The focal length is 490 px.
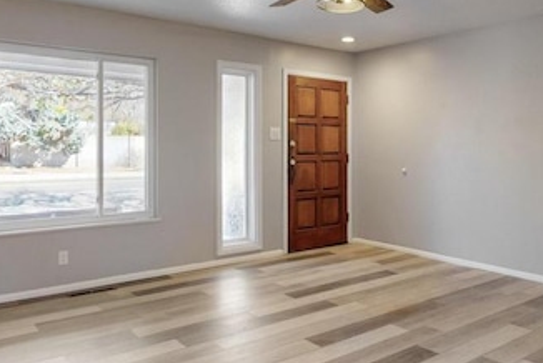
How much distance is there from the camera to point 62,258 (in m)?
4.24

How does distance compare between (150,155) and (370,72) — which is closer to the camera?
(150,155)

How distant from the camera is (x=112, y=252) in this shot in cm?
456

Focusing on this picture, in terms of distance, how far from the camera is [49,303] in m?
3.94

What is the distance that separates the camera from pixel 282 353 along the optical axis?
314 centimetres

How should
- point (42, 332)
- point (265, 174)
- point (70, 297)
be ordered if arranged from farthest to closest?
point (265, 174)
point (70, 297)
point (42, 332)

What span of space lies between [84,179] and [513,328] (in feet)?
12.1

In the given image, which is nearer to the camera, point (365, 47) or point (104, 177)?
point (104, 177)

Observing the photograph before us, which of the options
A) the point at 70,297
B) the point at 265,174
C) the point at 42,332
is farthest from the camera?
the point at 265,174

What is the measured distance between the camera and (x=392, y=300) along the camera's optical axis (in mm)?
4257

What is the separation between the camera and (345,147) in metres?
6.62

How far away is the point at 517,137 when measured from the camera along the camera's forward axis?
5076 millimetres

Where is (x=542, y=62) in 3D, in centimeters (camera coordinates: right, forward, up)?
(258, 483, 116)

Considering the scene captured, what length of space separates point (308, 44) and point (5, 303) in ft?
14.1

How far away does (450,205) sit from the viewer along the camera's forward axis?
5689 millimetres

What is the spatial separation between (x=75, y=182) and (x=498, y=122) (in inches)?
168

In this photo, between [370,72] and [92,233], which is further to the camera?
[370,72]

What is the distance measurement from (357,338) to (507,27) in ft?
11.7

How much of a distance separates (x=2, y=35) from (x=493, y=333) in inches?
172

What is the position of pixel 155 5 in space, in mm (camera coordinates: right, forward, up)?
(-1059, 4249, 1605)

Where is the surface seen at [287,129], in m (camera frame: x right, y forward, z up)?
(0.18, 5.91, 0.65)

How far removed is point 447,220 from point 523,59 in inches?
74.3

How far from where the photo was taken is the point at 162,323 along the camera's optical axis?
3575 millimetres
